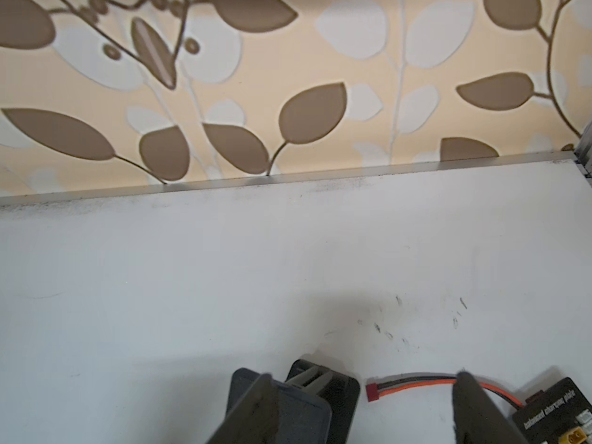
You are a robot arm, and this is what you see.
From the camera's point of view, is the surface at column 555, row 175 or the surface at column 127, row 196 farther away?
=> surface at column 127, row 196
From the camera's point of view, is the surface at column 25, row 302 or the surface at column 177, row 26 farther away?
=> surface at column 25, row 302
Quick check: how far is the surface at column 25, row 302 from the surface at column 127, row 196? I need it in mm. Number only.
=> 168
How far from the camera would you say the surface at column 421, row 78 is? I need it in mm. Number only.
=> 388
